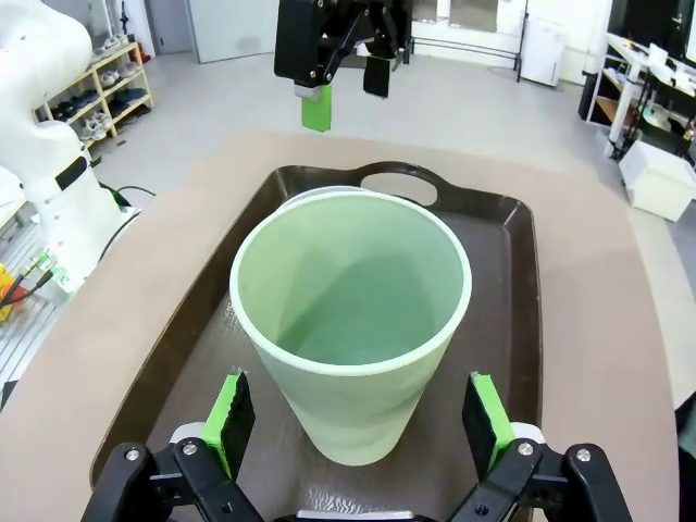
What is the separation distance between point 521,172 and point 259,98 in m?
2.655

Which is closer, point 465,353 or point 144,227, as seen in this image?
point 465,353

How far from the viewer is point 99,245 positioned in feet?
1.709

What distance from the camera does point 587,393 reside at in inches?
10.57

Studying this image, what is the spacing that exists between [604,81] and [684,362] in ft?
6.674

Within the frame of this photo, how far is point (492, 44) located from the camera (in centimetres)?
307.2

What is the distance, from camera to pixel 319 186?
0.444m

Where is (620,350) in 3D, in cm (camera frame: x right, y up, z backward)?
(24.0, -7.2, -29.2)

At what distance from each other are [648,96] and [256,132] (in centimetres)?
232.3

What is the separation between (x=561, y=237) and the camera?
1.282ft

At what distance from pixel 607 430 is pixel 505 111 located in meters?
2.692

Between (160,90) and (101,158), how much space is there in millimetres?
1158

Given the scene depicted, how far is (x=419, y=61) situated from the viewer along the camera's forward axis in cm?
317.6

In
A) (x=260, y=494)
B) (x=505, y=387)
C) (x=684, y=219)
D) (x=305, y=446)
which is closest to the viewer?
(x=260, y=494)

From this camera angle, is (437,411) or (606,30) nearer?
(437,411)

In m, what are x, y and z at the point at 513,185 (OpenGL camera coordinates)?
(0.200, 0.106, -0.456)

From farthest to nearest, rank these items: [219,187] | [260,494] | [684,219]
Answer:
[684,219]
[219,187]
[260,494]

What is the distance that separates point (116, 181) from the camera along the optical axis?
205.5 centimetres

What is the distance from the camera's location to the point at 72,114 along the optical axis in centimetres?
204.3

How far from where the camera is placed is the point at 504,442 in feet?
0.317

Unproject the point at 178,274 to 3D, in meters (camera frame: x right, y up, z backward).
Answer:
(-0.174, -0.004, -0.369)

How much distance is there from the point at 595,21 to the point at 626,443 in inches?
147.51
